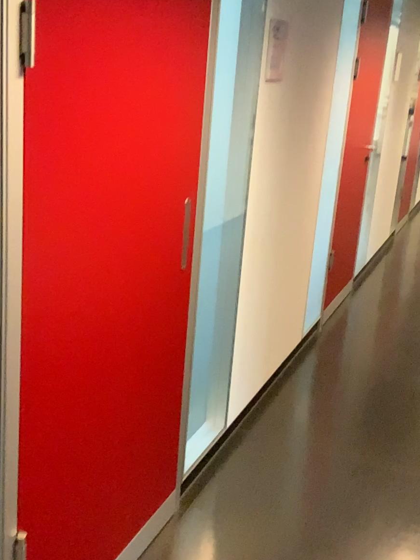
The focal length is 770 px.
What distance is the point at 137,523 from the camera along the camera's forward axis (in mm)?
2449

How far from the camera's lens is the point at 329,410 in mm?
3645

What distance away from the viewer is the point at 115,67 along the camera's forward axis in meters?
1.80

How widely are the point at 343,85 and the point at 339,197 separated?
0.73 meters

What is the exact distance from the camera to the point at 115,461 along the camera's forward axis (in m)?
2.21

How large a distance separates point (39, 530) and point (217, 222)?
1.37 meters

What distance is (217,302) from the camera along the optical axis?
2917 mm

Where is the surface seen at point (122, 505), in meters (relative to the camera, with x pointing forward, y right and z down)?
(2.31, -0.26, 0.67)

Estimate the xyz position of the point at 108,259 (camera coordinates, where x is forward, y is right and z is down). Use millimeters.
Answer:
(1944, -255, -53)

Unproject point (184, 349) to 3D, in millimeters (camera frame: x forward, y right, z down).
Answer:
(2608, -86, 235)

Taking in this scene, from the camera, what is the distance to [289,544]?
260cm

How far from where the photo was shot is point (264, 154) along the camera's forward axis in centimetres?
308

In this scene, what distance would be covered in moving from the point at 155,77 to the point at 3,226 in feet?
2.33

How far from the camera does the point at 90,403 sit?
199 centimetres

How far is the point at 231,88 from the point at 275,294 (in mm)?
1077

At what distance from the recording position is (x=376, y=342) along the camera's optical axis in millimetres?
4630

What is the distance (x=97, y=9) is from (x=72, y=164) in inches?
13.4

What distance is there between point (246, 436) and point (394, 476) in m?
0.64
